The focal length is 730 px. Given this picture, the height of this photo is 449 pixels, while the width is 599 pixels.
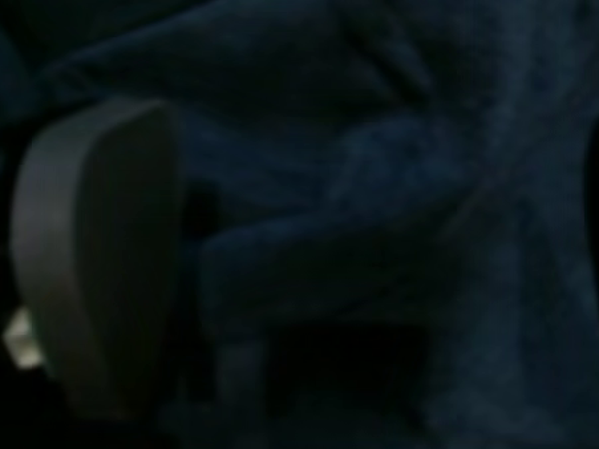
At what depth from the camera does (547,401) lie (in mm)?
159

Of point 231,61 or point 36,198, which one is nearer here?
point 36,198

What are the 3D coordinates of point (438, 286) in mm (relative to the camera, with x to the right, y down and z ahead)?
(31, 14, 160)

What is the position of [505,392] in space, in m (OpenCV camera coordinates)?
(0.046, 0.038, 0.160)

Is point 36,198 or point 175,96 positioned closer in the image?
point 36,198

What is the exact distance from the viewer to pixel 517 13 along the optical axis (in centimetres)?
14.2

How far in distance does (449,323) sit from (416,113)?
4.7 centimetres

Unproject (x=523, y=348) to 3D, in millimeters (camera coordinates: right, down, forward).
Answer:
(50, 28, 159)

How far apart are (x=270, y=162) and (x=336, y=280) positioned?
29 mm

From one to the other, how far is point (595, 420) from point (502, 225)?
0.049 metres

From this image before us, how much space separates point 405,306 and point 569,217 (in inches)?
1.64

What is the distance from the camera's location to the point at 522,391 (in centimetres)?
15.9

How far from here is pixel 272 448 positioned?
170 millimetres

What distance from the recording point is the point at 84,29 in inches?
6.30

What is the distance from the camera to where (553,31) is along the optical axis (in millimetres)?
148

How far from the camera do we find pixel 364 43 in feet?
0.490

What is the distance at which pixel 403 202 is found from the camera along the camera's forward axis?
0.152 meters

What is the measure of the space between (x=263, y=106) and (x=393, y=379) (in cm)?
6.7

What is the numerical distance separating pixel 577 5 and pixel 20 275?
0.409 ft

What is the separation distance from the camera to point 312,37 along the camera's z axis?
0.150m

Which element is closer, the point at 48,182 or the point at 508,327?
the point at 48,182
